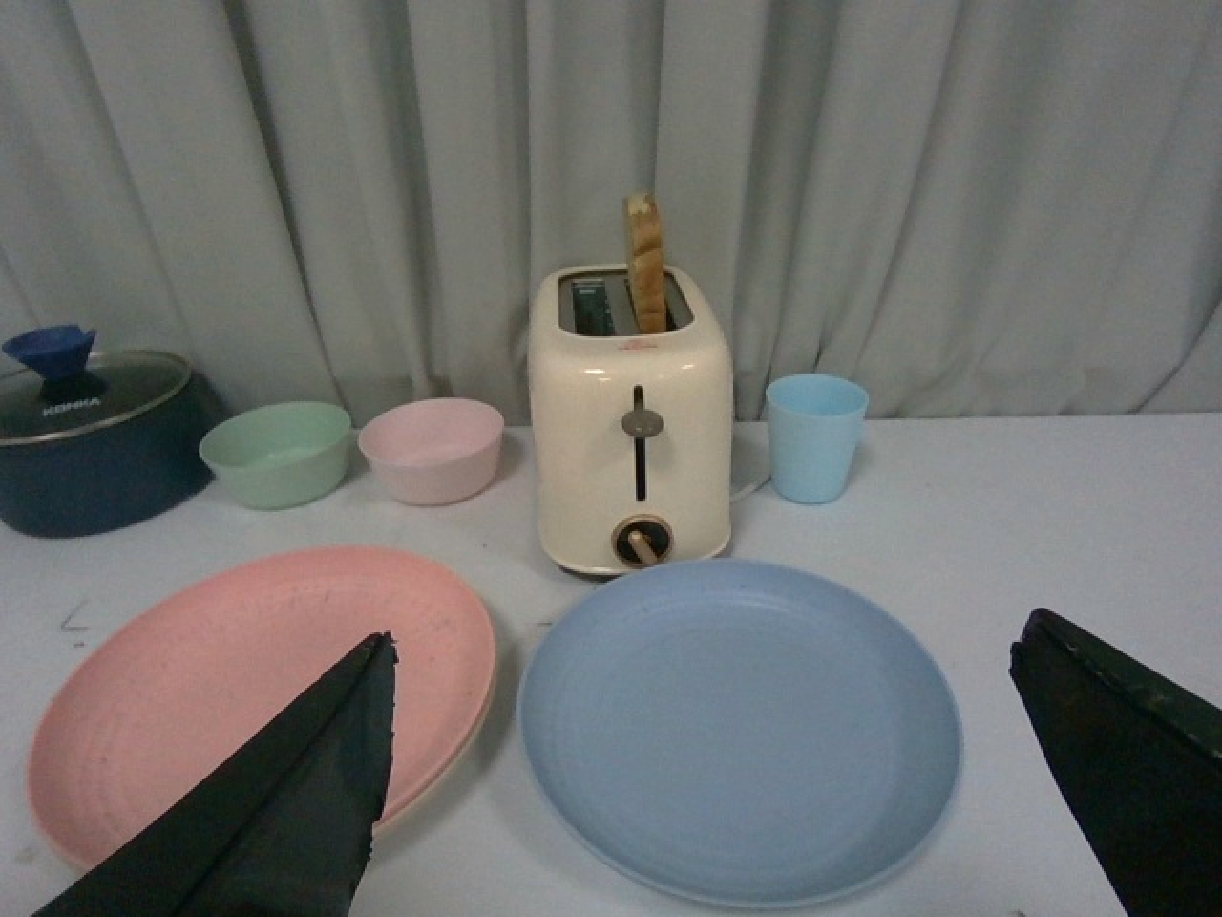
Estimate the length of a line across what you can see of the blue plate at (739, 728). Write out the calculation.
Actual size ≈ 21.8 cm
Edge pixels: (547, 636), (932, 828)
Size in the image = √((932 − 547)² + (828 − 636)²) = 430 px
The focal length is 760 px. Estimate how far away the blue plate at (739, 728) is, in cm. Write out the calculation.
Distance from the camera = focal length × actual size ÷ size in the image = 760 × 21.8 ÷ 430 = 38.5 cm
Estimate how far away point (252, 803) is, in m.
0.068
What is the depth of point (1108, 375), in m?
0.693
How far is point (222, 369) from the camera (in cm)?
68.6
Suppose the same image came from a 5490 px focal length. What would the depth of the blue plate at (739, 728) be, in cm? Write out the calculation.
Distance from the camera = focal length × actual size ÷ size in the image = 5490 × 21.8 ÷ 430 = 278.3 cm
